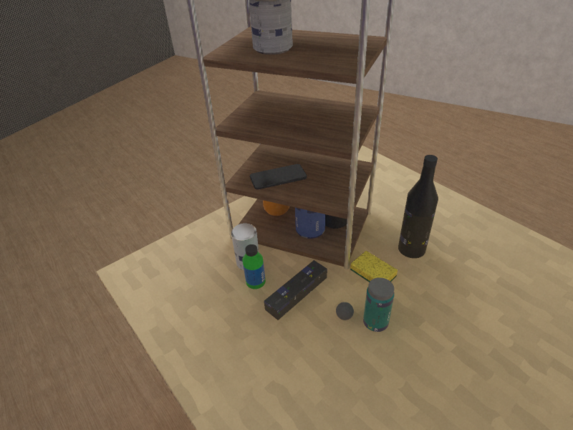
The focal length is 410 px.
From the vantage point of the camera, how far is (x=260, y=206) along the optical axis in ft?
4.34

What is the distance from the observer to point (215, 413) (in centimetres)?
83.8

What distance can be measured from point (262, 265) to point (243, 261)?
0.160 feet

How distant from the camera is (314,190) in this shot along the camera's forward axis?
1.08 m

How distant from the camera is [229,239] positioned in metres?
1.23

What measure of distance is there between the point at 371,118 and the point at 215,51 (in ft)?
1.32

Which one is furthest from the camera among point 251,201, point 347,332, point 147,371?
point 147,371

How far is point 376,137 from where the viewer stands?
1.11 m

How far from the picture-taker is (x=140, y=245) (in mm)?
2430

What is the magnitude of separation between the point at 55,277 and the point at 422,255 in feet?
6.57

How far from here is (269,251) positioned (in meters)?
1.18

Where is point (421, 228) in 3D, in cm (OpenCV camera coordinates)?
(34.9, 3.4, 106.7)

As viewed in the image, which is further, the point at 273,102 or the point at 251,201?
the point at 251,201

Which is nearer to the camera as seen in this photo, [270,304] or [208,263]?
[270,304]

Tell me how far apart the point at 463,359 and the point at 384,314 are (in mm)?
195

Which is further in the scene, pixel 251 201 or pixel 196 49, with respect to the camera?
pixel 251 201

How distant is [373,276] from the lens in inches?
41.85

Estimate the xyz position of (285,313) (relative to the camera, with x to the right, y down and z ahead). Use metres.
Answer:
(-0.003, 0.242, 1.015)

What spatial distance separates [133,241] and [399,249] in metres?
1.79

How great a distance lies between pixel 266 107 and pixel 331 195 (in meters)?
0.29

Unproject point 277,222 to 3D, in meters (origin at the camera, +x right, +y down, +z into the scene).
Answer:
(-0.027, 0.023, 1.257)

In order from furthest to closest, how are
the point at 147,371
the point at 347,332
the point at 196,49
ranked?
the point at 147,371 > the point at 347,332 > the point at 196,49

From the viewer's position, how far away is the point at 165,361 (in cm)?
93.3
